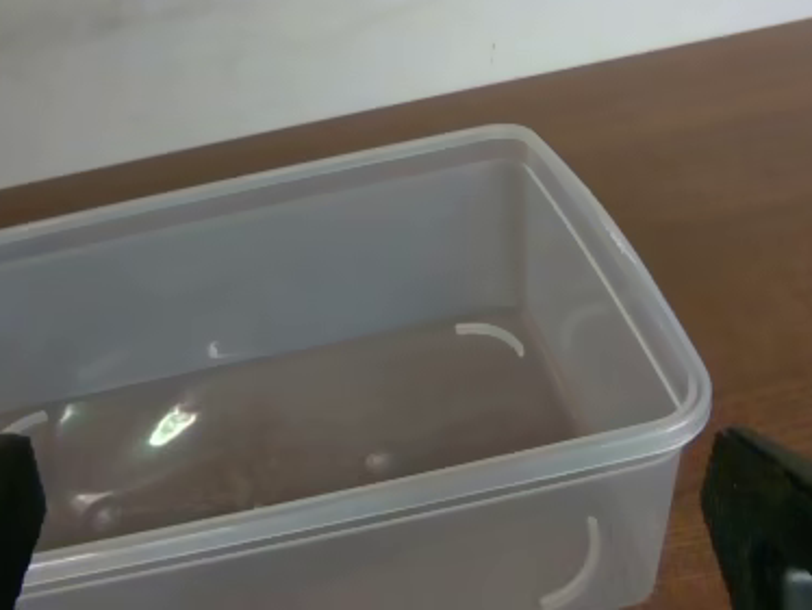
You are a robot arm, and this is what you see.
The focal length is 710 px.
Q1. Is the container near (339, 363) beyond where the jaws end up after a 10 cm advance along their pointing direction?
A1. yes

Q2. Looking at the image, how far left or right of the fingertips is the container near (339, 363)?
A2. 1.9 cm left

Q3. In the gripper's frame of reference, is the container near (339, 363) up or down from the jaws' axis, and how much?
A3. 15.0 cm down

